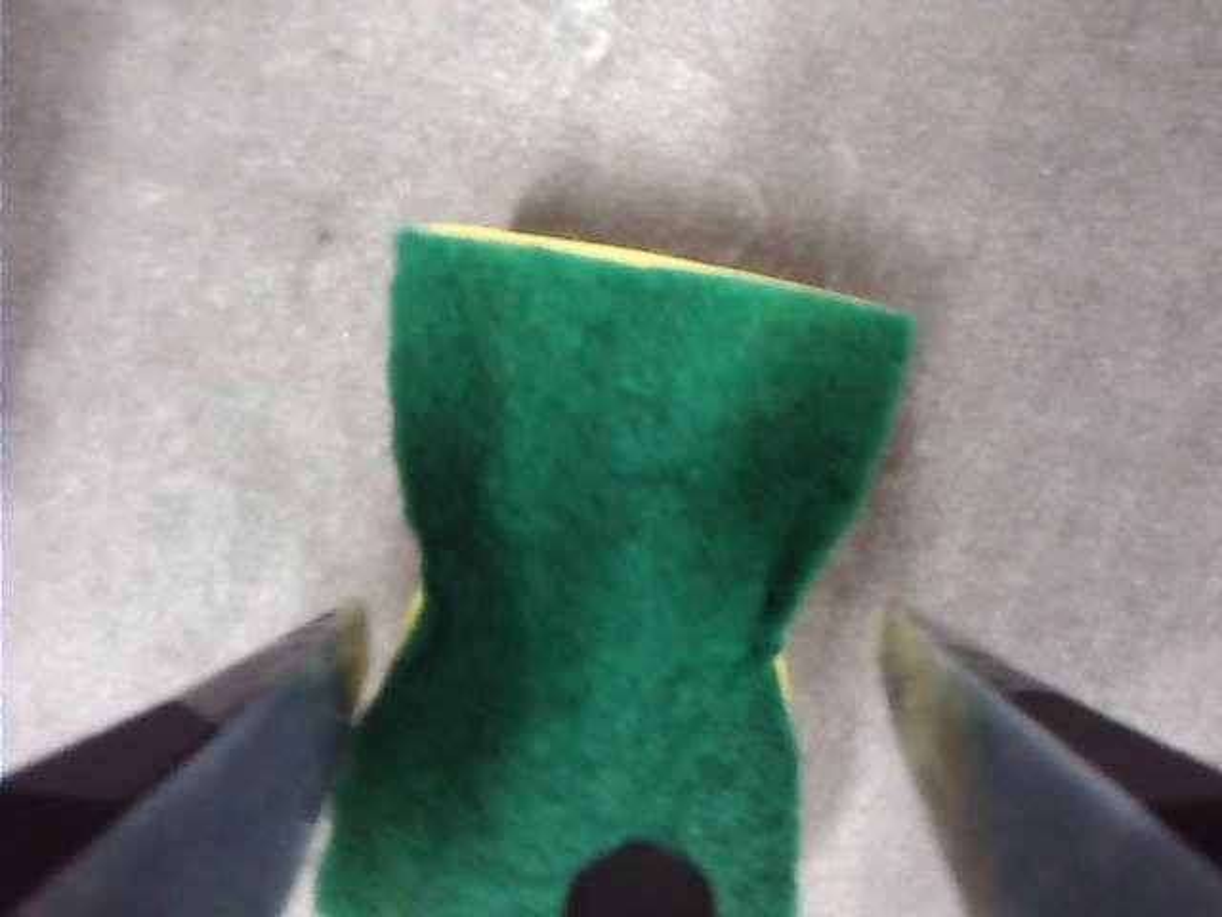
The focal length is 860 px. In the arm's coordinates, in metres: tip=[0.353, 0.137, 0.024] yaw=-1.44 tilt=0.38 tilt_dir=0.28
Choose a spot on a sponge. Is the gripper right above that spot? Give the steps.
Sponge: at (631, 575)
Where the gripper would land: (625, 622)
Error right in the picture ≈ 0.001 m
Error up in the picture ≈ 0.011 m
Picture right, in the arm's axes = (cos(yaw), sin(yaw)) = (cos(-1.44), sin(-1.44)) = (0.130, -0.991)
Picture up, in the arm's axes = (-sin(yaw), cos(yaw)) = (0.991, 0.130)
Move = error right × picture right + error up × picture up = 0.001 × (0.130, -0.991) + 0.011 × (0.991, 0.130) = (0.011, 0.000) m
Goal = tip + move = (0.353, 0.137) + (0.011, 0.000) = (0.364, 0.137) m
Distance to move = √(0.011² + 0.000²) = 0.011 m
Lined up (within 0.02 m)? 0.011 < 0.02, so yes
